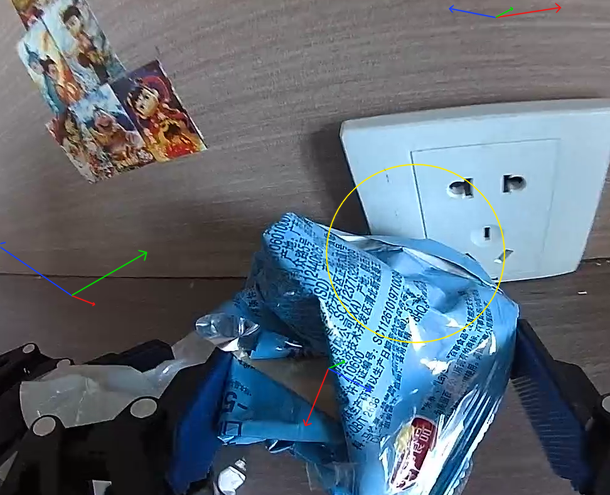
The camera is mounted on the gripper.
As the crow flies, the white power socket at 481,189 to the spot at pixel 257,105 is 3.1 inches.
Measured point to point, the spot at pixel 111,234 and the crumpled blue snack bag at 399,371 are 7.5 inches apart.
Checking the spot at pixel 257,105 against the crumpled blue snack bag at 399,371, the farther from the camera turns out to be the spot at pixel 257,105.
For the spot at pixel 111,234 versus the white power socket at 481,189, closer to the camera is the white power socket at 481,189.
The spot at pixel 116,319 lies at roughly 8.9 inches from the camera.
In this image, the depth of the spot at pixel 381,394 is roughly 3.3 inches.
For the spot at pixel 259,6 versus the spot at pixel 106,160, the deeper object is the spot at pixel 106,160.
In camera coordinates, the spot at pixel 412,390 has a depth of 3.4 inches.
